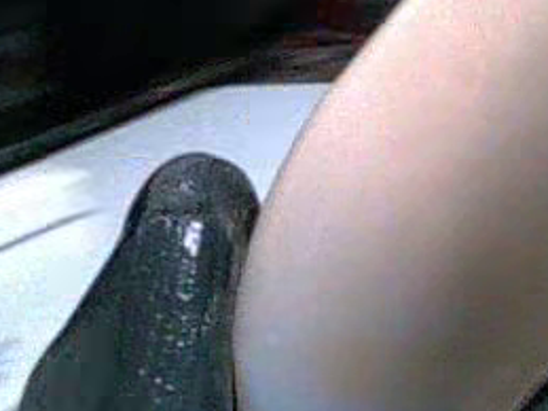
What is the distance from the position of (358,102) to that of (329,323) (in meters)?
0.015

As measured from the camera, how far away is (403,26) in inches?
2.30

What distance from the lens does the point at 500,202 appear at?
0.055m

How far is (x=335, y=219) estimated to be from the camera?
0.059m

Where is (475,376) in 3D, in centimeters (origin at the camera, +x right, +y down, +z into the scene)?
(1.3, 1.1, 5.9)

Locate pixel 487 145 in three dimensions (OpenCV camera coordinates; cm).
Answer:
(1.4, -0.4, 5.5)

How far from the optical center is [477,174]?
0.055 meters

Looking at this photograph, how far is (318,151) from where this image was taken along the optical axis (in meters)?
0.062

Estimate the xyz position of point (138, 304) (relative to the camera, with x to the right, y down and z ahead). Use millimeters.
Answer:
(-10, 7, 64)

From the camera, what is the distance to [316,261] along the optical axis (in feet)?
0.197

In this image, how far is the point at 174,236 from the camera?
0.070m

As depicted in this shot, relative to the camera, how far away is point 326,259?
0.059 m

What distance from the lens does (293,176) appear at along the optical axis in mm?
64
